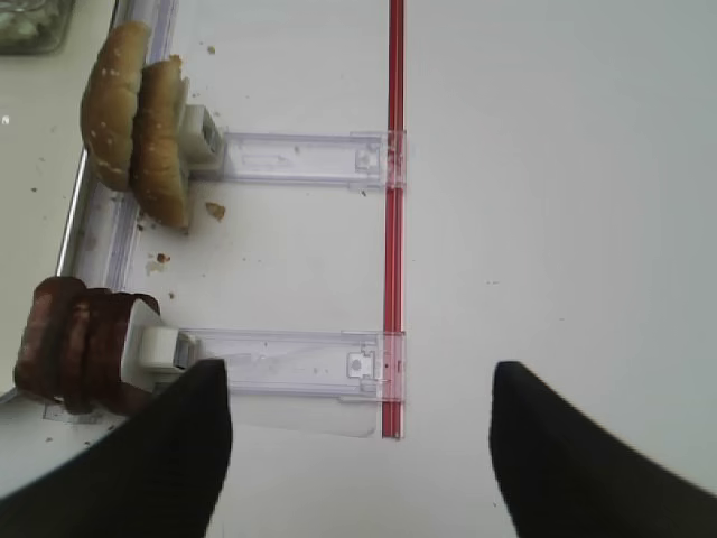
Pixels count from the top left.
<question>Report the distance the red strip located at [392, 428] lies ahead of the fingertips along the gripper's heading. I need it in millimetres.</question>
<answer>140</answer>
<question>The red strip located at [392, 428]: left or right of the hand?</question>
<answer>right</answer>
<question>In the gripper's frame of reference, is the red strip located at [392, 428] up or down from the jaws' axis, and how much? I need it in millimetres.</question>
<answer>down by 122</answer>
